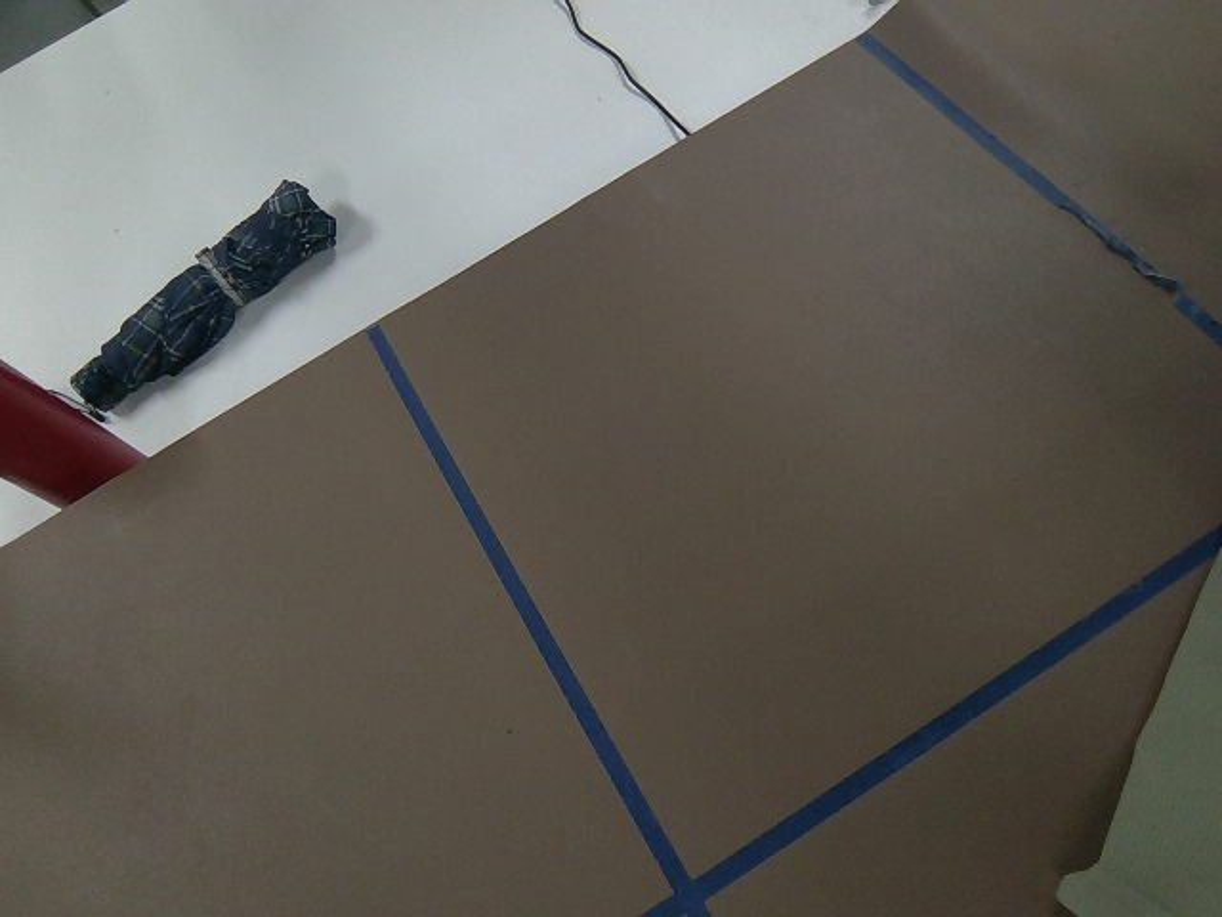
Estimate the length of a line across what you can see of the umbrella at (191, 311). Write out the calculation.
Actual span ≈ 24.6 cm
Edge pixels: (85, 401), (316, 207)
Span in the image = √((316 − 85)² + (401 − 207)²) = 302 px
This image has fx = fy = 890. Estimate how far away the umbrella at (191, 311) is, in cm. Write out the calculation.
Depth = focal length × actual span / span in the image = 890 × 24.6 / 302 = 72.5 cm
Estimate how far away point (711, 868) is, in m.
0.423
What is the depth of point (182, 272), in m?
0.800
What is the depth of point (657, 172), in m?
0.611
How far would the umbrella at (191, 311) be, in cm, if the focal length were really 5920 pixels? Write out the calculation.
Depth = focal length × actual span / span in the image = 5920 × 24.6 / 302 = 482.2 cm
